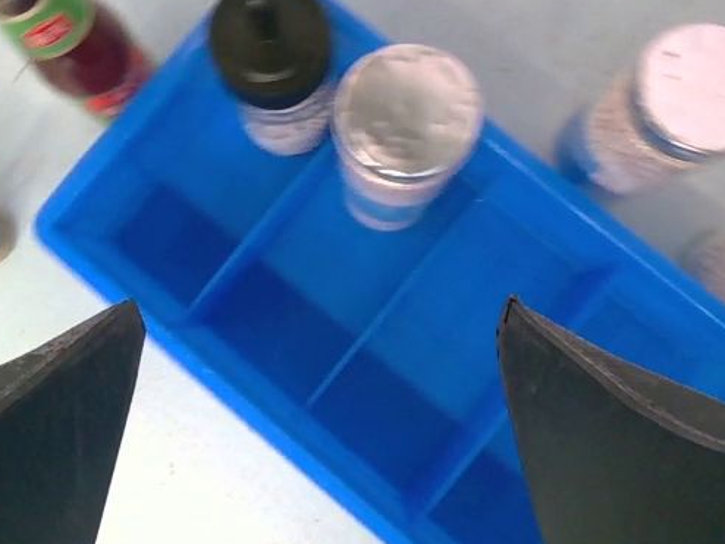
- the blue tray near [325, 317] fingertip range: 25.0 centimeters
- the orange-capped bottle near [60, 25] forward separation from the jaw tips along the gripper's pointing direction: 17.3 centimeters
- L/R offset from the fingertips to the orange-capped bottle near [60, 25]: 11.6 centimeters left
